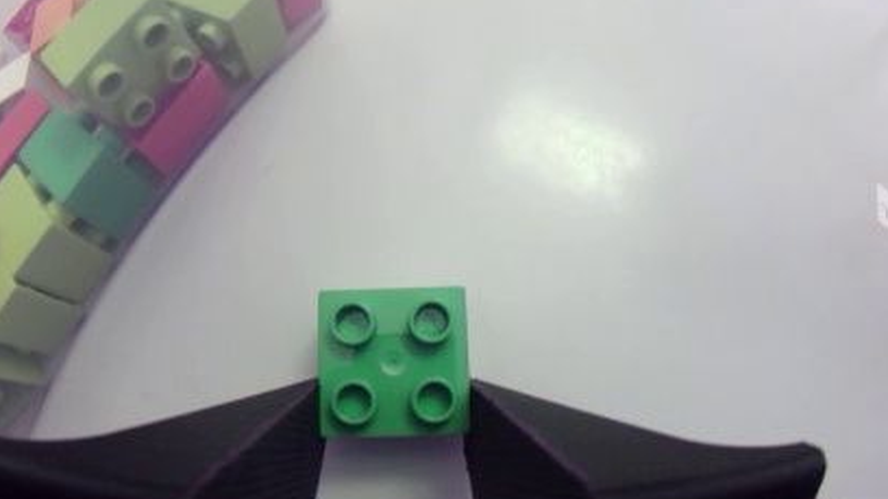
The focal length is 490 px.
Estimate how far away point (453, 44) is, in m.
0.148
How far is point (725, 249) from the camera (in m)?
0.121
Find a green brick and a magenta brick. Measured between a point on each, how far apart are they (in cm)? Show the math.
Green brick: pixel (392, 332), depth ≈ 10.4 cm
Magenta brick: pixel (168, 140), depth ≈ 12.4 cm
Difference in the image plane ≈ 7.9 cm
Depth difference = 12.4 - 10.4 = 2.0 cm
Distance = √(difference in the image plane² + depth difference²) = √(7.9² + 2.0²) = 8.1 cm
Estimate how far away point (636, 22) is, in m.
0.147
